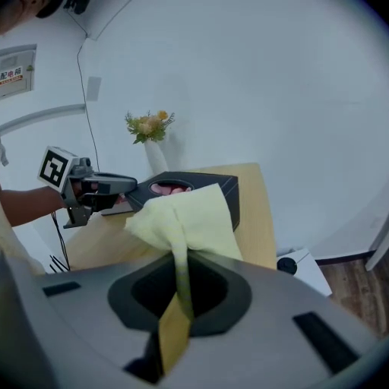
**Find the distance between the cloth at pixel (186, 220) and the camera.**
Maybe 4.2 inches.

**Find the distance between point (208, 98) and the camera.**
Maybe 15.9 inches.

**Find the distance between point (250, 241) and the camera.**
Maybe 6.8 inches.

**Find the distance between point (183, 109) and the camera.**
Maybe 18.1 inches.

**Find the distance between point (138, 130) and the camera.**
Maybe 15.5 inches.

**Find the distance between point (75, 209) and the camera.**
Maybe 6.2 inches.

